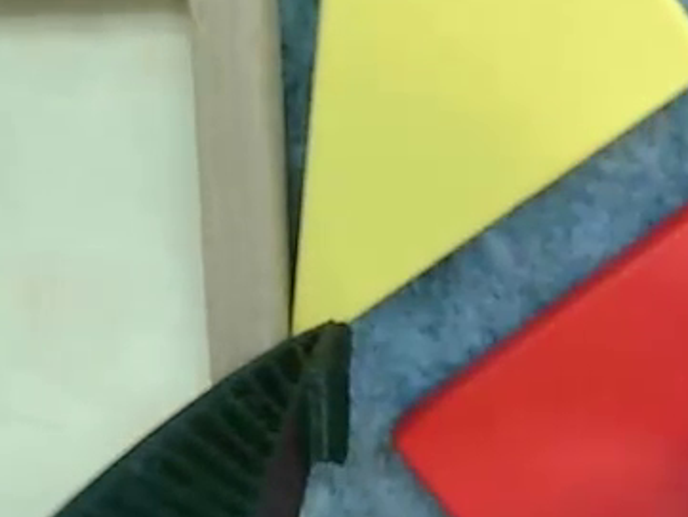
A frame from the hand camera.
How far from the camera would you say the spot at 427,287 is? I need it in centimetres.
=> 12.4cm
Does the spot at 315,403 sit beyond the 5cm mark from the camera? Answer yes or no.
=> yes
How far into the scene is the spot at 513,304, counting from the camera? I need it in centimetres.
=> 12.2cm
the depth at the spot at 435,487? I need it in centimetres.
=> 12.2cm
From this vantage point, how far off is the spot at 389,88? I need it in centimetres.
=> 11.0cm
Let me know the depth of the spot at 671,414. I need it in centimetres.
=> 11.4cm
